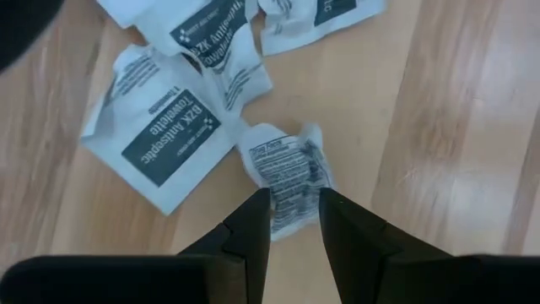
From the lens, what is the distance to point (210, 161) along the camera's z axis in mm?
113

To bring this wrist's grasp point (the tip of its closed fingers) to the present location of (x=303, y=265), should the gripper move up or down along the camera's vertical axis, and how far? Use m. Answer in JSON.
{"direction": "down", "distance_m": 0.033}

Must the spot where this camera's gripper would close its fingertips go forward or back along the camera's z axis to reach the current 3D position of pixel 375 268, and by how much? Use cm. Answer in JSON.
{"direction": "back", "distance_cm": 4.7}

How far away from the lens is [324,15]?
0.118 m

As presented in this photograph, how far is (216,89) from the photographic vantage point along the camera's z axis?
0.356 feet

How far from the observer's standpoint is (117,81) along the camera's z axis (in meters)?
0.102

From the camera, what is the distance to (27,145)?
0.329 ft

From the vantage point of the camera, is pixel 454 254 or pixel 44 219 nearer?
pixel 44 219

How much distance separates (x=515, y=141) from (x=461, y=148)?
0.037 meters

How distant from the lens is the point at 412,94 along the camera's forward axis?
0.135 m

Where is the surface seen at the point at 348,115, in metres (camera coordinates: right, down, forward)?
(0.036, -0.018, 0.128)

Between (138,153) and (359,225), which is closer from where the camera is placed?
(359,225)

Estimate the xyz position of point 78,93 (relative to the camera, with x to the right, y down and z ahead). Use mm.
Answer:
(-74, -23, 103)

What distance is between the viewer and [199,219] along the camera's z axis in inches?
4.58

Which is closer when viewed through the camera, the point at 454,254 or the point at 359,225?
the point at 359,225

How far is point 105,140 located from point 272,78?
0.071 metres

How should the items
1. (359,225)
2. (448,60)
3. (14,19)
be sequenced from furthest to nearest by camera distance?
1. (448,60)
2. (14,19)
3. (359,225)

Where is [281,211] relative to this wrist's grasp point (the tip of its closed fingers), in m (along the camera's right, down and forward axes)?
(-0.006, 0.005, 0.004)

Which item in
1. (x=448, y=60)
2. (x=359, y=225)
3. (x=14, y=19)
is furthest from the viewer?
(x=448, y=60)

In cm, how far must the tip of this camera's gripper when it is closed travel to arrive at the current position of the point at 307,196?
0.7

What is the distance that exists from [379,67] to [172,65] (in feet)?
0.306

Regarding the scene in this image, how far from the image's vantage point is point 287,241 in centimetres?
12.6

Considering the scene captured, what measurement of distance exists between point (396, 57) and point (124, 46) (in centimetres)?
12.0

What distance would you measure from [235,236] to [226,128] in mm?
56

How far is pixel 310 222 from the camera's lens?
0.410 feet

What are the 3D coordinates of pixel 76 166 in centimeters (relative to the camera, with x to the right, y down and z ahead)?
(-7.5, 0.5, 10.4)
